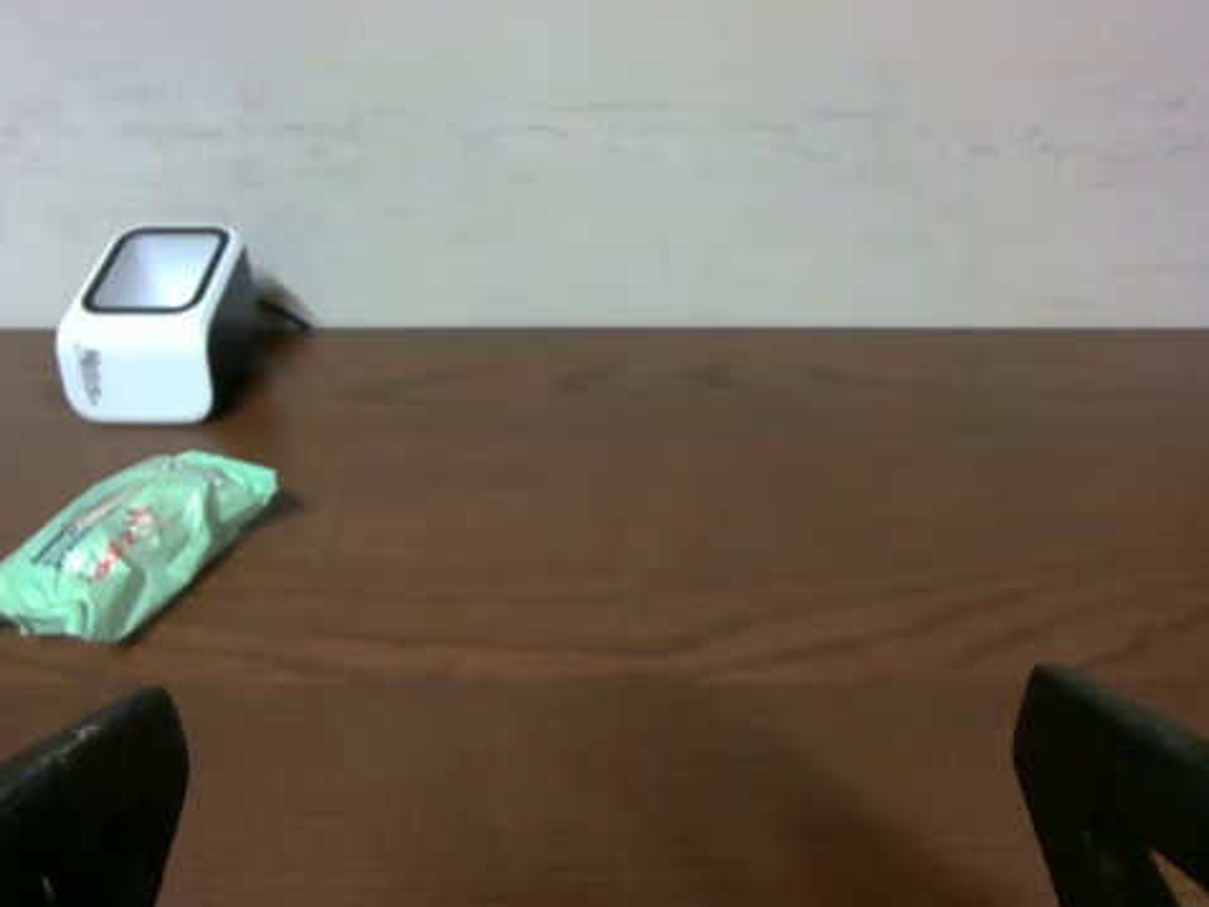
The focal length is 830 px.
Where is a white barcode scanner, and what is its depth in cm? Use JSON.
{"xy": [158, 330], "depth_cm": 46.0}
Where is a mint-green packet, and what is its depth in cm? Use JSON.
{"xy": [100, 568], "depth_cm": 32.6}
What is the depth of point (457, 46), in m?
0.515
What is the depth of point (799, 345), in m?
0.587
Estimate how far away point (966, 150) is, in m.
0.552
